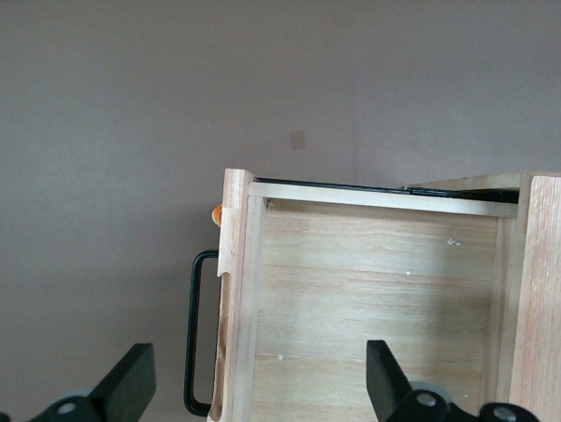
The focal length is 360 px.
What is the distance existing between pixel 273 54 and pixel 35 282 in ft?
1.849

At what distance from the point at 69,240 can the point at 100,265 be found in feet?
0.227

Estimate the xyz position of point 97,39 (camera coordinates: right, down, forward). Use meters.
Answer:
(-0.307, -0.287, 0.607)

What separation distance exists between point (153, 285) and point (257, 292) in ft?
0.990

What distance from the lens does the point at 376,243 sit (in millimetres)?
401

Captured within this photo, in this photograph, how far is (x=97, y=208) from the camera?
61.6 cm

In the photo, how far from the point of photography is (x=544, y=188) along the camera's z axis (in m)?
0.280

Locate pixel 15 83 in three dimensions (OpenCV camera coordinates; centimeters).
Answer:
(-44.7, -21.5, 61.3)

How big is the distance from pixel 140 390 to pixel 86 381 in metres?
0.618

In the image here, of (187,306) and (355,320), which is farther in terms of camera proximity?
(187,306)

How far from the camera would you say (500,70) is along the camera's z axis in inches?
23.44

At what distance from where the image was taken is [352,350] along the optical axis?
407 mm

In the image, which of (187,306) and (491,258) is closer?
(491,258)

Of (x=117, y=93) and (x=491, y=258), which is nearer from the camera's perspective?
(x=491, y=258)

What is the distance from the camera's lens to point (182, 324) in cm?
61.9

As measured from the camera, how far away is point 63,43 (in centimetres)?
60.9

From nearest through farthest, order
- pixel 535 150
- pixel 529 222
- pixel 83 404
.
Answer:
1. pixel 83 404
2. pixel 529 222
3. pixel 535 150

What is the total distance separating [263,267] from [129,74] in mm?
427

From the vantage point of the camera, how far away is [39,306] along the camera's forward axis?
24.57 inches

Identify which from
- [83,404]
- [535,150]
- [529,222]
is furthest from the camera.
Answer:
[535,150]

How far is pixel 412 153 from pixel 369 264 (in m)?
0.283

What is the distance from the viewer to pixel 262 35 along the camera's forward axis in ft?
1.975

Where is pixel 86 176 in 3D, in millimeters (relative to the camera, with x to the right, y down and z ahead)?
(-331, -58, 615)
